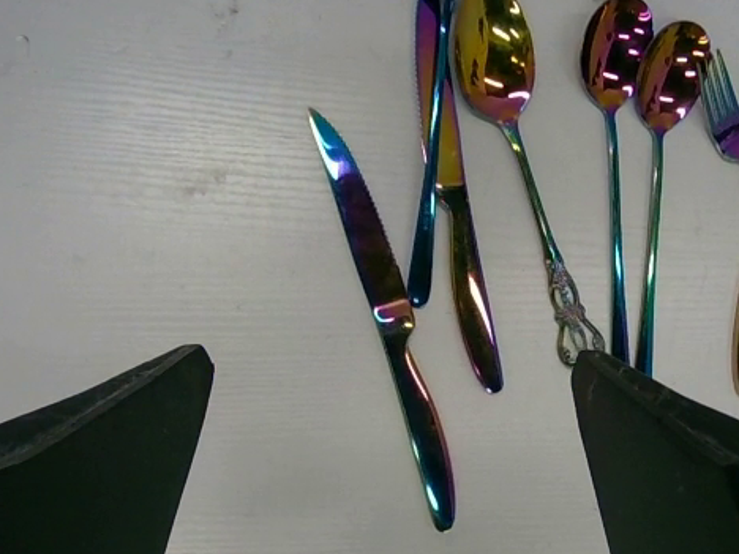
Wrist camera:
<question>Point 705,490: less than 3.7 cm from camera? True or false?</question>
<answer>False.</answer>
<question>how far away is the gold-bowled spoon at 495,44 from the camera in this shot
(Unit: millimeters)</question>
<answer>287 mm.</answer>
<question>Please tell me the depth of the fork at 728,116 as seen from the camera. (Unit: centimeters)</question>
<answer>32.0 cm.</answer>
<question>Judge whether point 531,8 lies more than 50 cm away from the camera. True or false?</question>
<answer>False.</answer>
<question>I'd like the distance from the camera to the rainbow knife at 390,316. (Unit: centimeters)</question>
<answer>30.2 cm.</answer>
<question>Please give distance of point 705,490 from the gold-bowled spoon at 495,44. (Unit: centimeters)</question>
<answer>25.0 cm.</answer>
